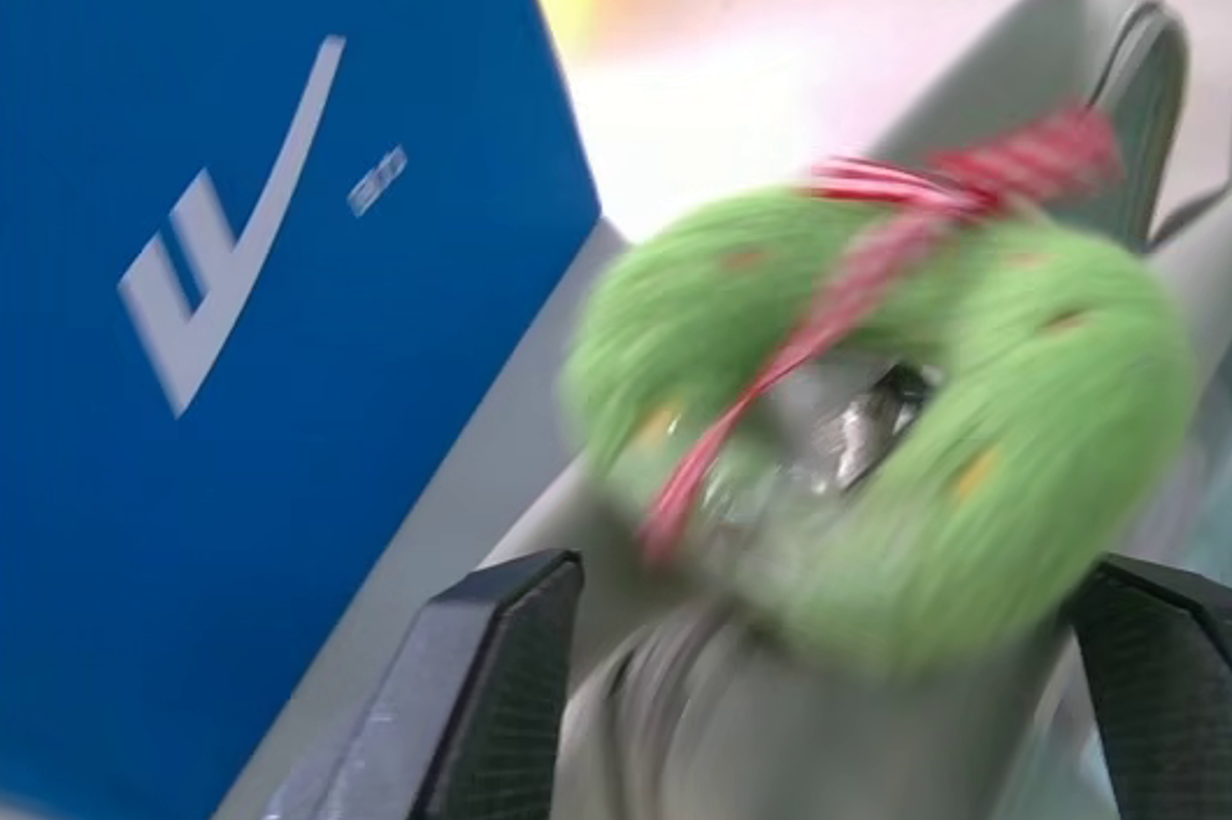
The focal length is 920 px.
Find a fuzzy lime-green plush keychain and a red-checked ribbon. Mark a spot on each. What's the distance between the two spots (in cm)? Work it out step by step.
Fuzzy lime-green plush keychain: pixel (1049, 337), depth ≈ 8.4 cm
Red-checked ribbon: pixel (993, 182), depth ≈ 10.0 cm
Difference across the image ≈ 2.0 cm
Depth difference = 10.0 − 8.4 = 1.6 cm
Straight-line distance = √(difference across the image² + depth difference²) = √(2.0² + 1.6²) = 2.6 cm
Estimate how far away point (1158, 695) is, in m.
0.08
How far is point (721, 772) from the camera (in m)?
0.10
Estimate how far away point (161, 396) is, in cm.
22.7
